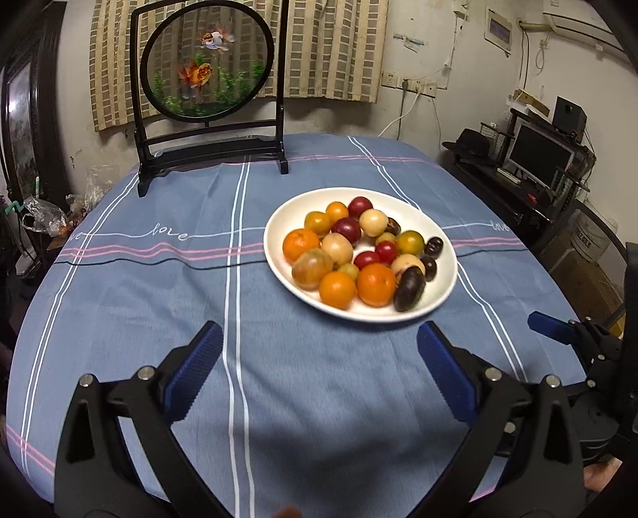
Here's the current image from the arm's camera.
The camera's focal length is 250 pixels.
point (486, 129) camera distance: 43.4 inches.
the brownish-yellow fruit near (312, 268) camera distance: 9.8 inches.
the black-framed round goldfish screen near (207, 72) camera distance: 14.9 inches.
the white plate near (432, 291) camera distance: 10.7 inches.
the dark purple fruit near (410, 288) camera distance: 9.2 inches.
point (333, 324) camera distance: 9.8 inches.
